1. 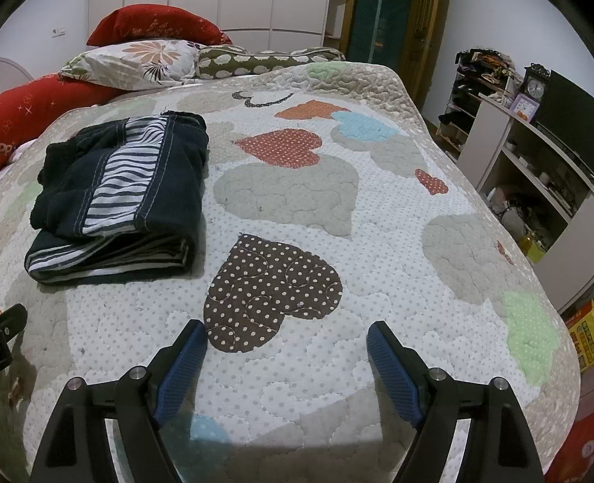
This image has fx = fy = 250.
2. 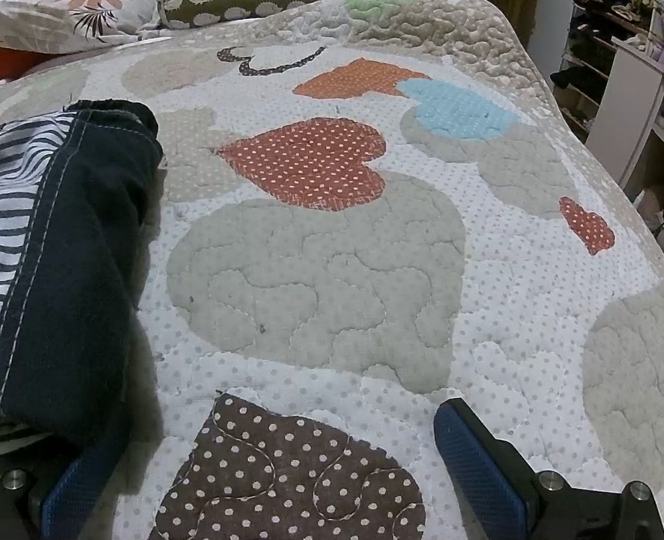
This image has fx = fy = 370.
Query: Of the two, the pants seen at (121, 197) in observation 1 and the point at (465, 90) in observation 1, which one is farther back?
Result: the point at (465, 90) in observation 1
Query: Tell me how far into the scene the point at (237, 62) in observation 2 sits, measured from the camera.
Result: 30.6 cm
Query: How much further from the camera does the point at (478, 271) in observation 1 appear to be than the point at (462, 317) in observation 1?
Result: 3.1 cm
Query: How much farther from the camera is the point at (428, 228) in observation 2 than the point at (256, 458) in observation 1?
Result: 8.9 cm
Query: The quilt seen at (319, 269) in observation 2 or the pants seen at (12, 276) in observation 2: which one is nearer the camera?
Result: the pants
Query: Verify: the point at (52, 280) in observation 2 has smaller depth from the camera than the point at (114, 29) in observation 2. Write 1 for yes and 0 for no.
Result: 1
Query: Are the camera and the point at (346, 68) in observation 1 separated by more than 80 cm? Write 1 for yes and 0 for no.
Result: 0
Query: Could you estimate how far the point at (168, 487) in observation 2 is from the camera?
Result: 7.9 cm
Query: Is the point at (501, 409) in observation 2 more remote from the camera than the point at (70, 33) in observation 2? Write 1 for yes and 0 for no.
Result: 0
